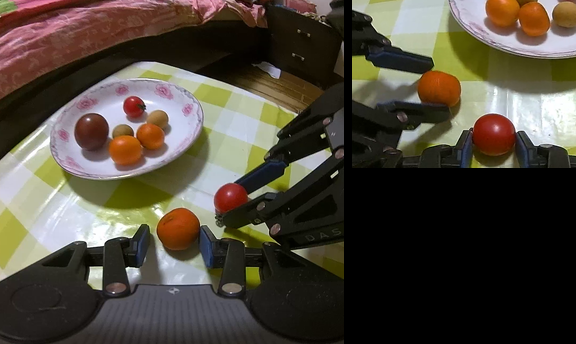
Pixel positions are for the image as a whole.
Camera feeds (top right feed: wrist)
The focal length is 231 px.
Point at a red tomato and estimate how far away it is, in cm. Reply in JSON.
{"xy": [493, 134], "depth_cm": 13.6}
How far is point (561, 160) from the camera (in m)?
0.087
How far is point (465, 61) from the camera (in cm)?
20.8
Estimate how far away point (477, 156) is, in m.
0.166
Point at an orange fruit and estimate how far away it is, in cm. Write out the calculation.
Pixel: (438, 88)
Opposite edges: (417, 84), (461, 92)
Size in pixels = sqrt((461 - 417)^2 + (92 - 84)^2) = 45 px
Physical size: about 3.5 cm
Distance from the camera = focal length * physical size / size in pixels = 231 * 3.5 / 45 = 18.0 cm
